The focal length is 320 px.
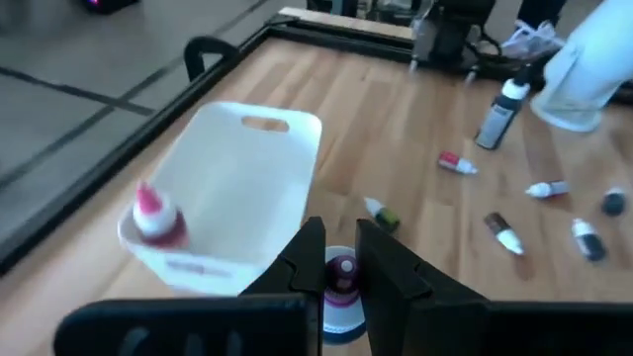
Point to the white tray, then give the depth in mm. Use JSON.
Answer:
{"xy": [237, 188], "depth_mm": 371}

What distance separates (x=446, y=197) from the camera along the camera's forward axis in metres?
0.393

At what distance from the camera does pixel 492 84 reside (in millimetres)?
589

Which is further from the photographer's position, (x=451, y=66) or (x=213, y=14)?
(x=213, y=14)

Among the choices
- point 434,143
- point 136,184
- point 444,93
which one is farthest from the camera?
point 444,93

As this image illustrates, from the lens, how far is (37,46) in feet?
8.110

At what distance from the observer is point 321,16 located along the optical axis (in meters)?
0.770

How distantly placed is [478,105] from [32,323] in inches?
24.84

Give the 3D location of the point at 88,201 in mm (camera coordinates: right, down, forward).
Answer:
(-262, 23, 360)

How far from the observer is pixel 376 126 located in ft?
1.591

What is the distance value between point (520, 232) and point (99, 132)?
2.103 m

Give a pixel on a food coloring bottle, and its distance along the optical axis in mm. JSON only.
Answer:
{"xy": [340, 296], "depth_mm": 93}

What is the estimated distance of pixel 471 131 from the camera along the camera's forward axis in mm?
487

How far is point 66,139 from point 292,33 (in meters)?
1.718

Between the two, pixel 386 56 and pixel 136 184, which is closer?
pixel 136 184

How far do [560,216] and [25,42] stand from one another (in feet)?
11.671

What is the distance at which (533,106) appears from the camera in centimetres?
53.5

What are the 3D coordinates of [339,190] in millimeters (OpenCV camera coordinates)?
(26, 11, 393)

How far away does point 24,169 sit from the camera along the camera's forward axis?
1578mm
